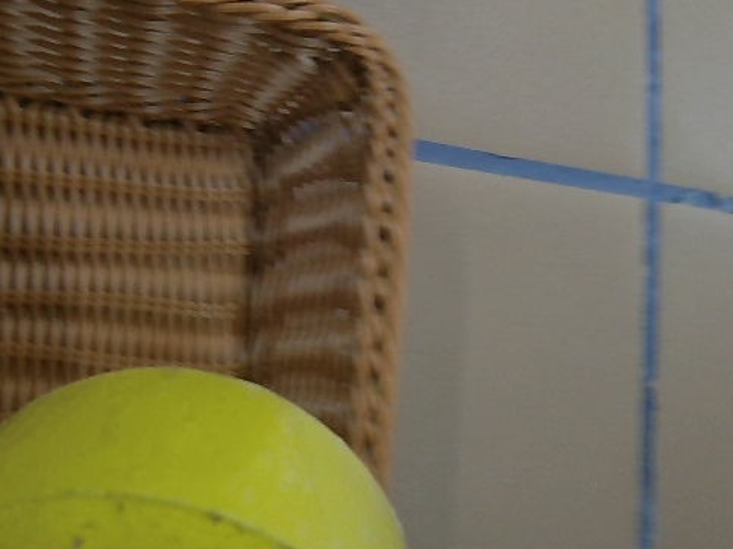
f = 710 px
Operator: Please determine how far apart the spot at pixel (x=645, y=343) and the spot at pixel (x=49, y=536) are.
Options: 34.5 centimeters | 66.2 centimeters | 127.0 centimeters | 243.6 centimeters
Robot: 34.5 centimeters
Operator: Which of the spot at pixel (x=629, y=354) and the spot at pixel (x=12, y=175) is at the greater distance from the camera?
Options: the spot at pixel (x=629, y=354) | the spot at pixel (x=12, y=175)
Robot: the spot at pixel (x=629, y=354)
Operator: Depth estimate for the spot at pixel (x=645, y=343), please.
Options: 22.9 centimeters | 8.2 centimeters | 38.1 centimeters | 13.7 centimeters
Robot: 38.1 centimeters
